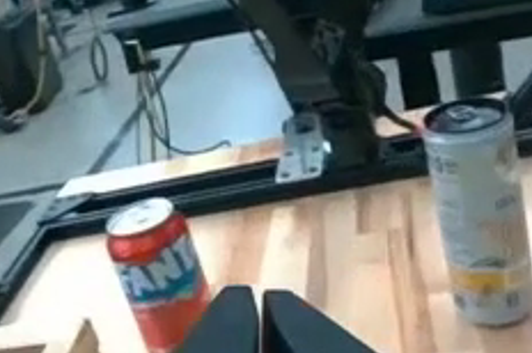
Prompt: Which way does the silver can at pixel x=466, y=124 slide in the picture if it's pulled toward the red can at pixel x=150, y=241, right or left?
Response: left

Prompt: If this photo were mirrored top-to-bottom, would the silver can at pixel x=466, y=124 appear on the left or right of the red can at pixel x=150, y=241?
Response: right

